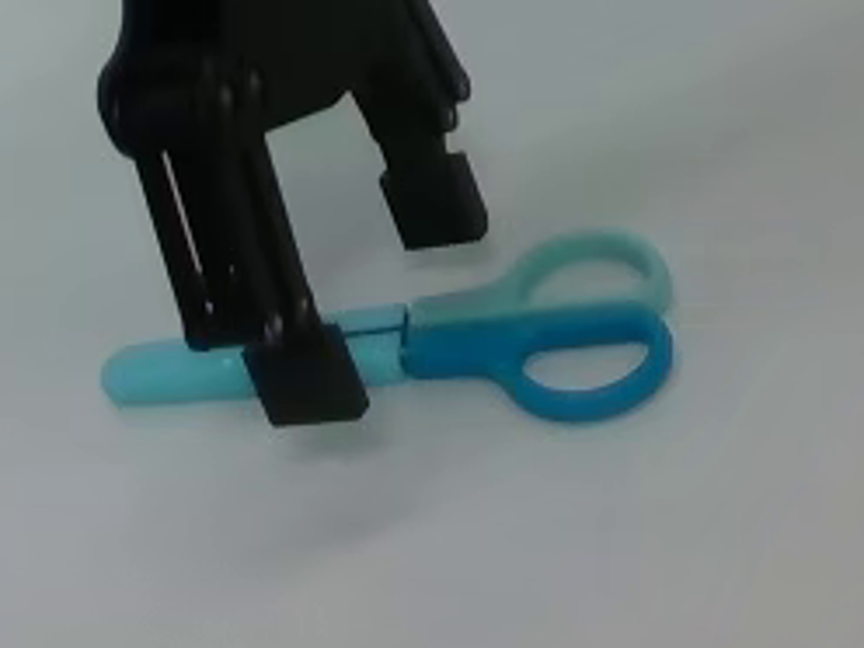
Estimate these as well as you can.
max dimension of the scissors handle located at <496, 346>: 5.2cm
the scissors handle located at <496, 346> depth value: 42.8cm
